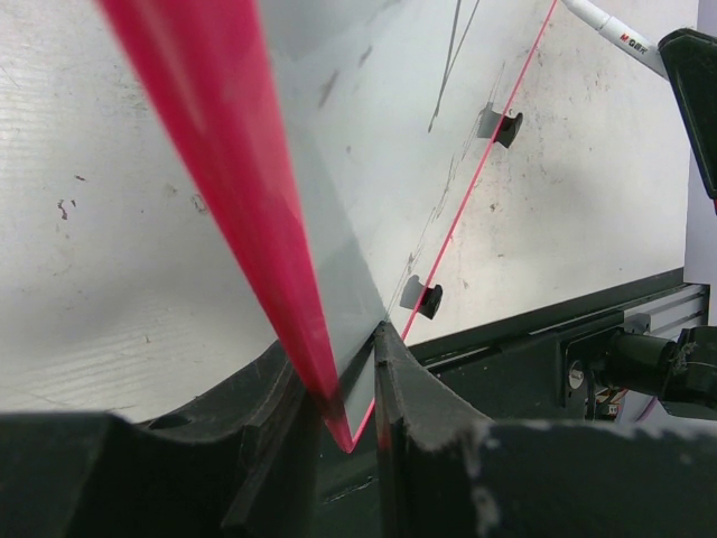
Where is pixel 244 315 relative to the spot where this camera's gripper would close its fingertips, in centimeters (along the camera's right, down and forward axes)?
(-6.0, 0.8, 12.7)

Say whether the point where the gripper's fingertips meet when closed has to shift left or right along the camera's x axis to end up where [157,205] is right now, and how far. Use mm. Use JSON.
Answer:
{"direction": "left", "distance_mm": 96}

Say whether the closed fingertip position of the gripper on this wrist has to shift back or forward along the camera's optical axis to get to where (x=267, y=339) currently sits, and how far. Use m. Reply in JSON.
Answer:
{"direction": "forward", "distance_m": 0.137}

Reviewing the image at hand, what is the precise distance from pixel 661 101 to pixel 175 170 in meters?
0.591

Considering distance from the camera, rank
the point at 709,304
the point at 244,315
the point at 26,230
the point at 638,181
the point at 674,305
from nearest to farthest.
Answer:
the point at 26,230 → the point at 244,315 → the point at 638,181 → the point at 674,305 → the point at 709,304

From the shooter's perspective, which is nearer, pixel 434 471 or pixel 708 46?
pixel 434 471

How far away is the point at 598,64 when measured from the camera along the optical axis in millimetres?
487

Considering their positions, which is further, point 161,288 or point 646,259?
point 646,259

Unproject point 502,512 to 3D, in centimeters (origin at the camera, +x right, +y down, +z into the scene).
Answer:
(0.9, 1.5, 3.0)

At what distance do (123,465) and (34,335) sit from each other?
223 mm

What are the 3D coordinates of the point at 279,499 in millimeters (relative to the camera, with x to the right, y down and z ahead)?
(-11, 33, 69)

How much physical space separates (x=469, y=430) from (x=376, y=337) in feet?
0.295

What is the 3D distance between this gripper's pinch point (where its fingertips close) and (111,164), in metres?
0.153

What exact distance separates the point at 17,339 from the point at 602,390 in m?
0.544

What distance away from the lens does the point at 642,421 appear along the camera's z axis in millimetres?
613

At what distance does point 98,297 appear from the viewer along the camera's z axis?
229mm

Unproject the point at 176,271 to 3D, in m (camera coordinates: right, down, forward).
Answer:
(-0.094, 0.001, 0.250)

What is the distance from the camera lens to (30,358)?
214mm

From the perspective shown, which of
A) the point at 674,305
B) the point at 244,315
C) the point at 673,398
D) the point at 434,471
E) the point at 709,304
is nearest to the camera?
the point at 434,471

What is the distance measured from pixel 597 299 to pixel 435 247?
10.62 inches

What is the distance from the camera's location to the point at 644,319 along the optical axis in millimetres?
596

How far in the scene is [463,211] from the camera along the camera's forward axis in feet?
1.249

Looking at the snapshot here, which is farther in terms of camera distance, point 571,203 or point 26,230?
point 571,203

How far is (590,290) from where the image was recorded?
51.7 centimetres

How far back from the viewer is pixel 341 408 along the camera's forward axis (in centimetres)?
12.4

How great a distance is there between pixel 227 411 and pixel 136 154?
195 mm

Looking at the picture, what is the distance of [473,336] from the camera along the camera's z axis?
404 mm
